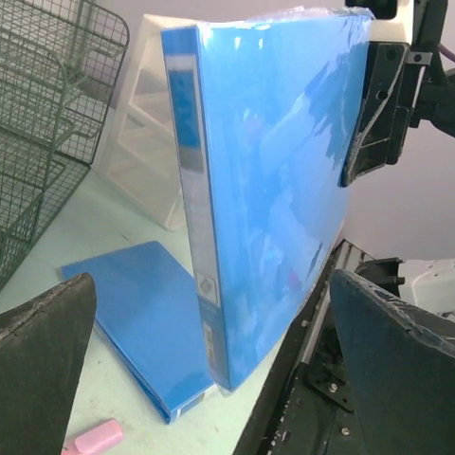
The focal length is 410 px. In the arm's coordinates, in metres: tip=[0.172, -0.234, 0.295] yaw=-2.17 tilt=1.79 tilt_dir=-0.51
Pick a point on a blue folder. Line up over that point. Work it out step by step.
Blue folder: at (147, 310)
Spot straight below the gripper: below the picture
Gap right in the picture ≈ 0.032 m
Gap up in the picture ≈ 0.232 m
Picture right, in the arm's axes = (cos(yaw), sin(yaw)) = (cos(-2.17), sin(-2.17)) = (-0.564, -0.826)
Picture up, in the arm's axes = (-sin(yaw), cos(yaw)) = (0.826, -0.564)
Move = gap right × picture right + gap up × picture up = 0.032 × (-0.564, -0.826) + 0.232 × (0.826, -0.564) = (0.174, -0.157) m
Target = tip + move = (0.172, -0.234) + (0.174, -0.157) = (0.346, -0.391) m
Distance to move = √(0.174² + (-0.157)²) = 0.234 m
Lined up to begin with (within 0.02 m)? 0.234 ≥ 0.02, so no
